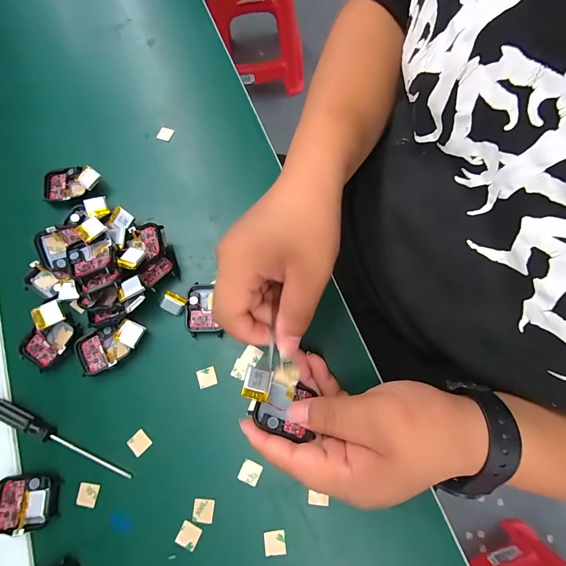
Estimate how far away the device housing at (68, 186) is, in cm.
31.3
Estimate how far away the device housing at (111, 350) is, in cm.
26.7
